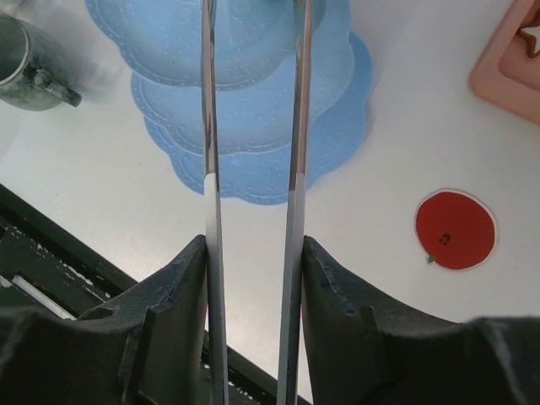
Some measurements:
How much distance separates the camera from the surface at (311,111)?
30.7cm.
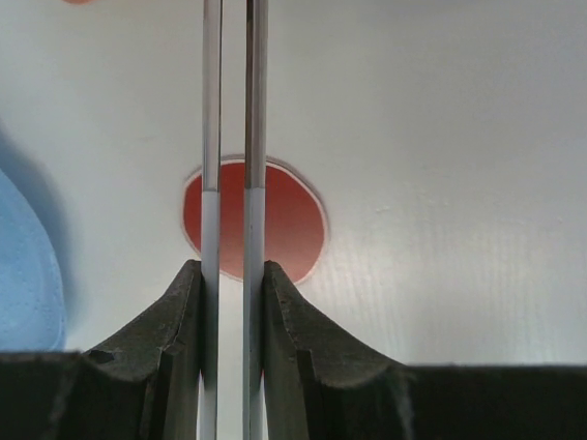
How much distance separates the camera from the surface at (67,1)?
22.4cm.
